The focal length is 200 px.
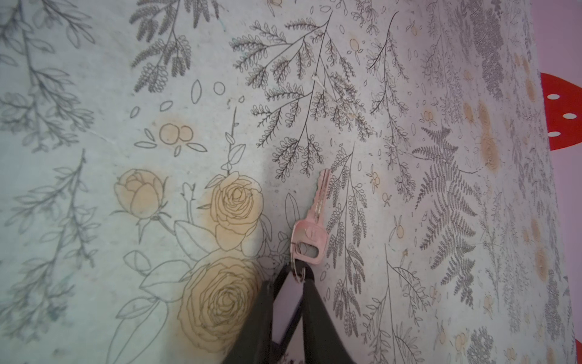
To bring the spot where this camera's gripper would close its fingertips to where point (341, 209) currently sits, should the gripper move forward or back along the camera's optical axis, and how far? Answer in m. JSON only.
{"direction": "forward", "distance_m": 0.035}

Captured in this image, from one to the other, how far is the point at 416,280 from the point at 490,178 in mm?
172

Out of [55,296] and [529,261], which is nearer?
[55,296]

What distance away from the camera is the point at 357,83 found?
0.150 m

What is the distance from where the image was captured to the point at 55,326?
2.69 inches

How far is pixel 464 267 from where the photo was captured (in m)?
0.187

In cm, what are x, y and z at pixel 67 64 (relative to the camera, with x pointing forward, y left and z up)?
(7.8, 8.4, 4.0)

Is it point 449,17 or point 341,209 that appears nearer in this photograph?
point 341,209

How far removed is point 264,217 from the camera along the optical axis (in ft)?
0.347

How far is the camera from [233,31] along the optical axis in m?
0.110

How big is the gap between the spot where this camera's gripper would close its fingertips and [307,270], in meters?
0.021

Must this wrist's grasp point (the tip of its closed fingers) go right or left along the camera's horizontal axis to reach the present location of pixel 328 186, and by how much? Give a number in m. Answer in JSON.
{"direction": "right", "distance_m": 0.026}

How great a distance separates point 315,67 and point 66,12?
0.387ft

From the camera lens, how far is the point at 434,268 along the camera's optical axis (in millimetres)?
166

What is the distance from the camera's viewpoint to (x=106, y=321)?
74mm

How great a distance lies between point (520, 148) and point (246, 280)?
1.327 ft

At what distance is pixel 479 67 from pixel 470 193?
0.533ft

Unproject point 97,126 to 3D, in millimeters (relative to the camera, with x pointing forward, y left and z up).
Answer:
(80, 74, 19)

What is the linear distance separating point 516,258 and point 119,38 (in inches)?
15.83

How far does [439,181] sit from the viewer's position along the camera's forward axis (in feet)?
0.604

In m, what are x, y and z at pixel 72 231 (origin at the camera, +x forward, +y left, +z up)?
(0.073, 0.077, -0.018)

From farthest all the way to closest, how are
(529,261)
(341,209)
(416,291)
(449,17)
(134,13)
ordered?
(529,261)
(449,17)
(416,291)
(341,209)
(134,13)

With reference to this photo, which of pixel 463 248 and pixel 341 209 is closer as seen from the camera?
pixel 341 209

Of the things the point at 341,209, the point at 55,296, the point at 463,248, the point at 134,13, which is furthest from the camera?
the point at 463,248

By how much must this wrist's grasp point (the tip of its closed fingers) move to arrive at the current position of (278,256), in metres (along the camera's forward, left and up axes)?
(0.012, 0.004, 0.012)

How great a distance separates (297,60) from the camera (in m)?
0.127

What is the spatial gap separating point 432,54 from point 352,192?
0.177 metres
